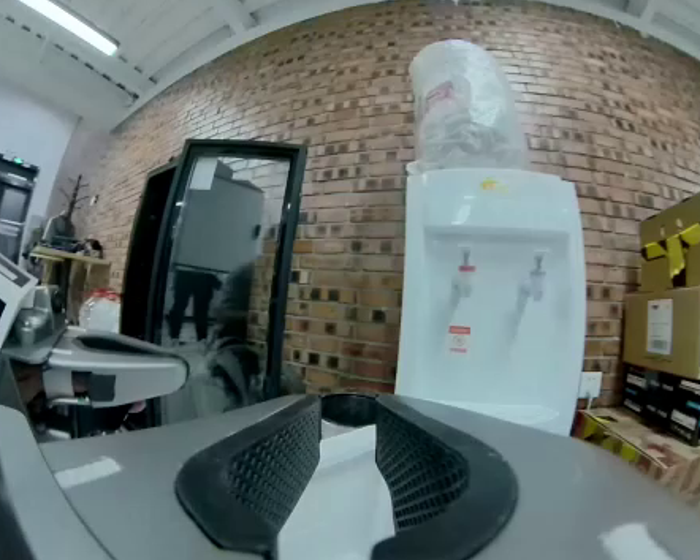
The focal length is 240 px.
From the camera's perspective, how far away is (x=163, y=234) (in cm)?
54.7

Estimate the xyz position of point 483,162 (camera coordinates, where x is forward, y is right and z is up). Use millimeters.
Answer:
(389, 252, 221)

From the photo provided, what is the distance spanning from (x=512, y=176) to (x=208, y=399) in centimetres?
87.6

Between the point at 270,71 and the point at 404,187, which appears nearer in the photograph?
the point at 404,187

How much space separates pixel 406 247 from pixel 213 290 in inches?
20.65

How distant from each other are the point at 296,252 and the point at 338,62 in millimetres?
1037

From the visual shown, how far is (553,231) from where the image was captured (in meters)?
0.30

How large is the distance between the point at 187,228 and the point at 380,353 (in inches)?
27.79

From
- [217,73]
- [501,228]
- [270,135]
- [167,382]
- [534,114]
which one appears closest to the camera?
[167,382]

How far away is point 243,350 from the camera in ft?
2.03

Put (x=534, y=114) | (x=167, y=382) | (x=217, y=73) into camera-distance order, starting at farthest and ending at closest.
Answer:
(x=217, y=73) > (x=534, y=114) > (x=167, y=382)

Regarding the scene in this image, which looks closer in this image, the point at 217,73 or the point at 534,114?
the point at 534,114

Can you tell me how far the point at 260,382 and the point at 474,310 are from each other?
544 mm

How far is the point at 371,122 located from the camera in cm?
88.1

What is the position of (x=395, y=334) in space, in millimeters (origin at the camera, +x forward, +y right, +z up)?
(765, 148, -179)

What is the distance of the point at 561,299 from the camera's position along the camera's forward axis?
302 mm

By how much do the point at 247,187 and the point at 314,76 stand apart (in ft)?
2.95

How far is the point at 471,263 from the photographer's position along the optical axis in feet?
1.06

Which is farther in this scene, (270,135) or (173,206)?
(270,135)

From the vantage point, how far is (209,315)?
0.60 meters

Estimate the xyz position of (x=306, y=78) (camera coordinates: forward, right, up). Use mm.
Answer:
(1027, -226, 1067)

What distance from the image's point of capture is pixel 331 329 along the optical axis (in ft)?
2.73

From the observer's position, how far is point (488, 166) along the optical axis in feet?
1.27
